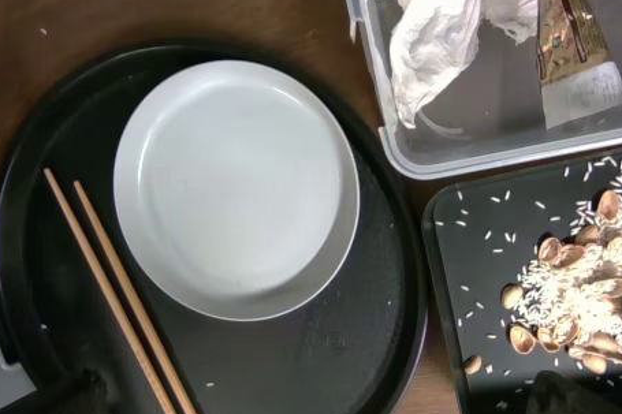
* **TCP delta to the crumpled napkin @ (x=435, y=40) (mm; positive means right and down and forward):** [73, -64, 227]
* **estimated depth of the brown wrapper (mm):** 218
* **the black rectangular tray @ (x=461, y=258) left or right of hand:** right
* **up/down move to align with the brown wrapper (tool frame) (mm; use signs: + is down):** -63
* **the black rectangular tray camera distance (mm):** 315
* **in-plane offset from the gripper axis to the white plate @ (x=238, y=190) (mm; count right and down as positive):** [-59, 41]
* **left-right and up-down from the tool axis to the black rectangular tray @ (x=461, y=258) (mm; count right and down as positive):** [103, 79]
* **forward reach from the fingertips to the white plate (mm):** 245
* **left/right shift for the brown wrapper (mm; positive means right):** 126
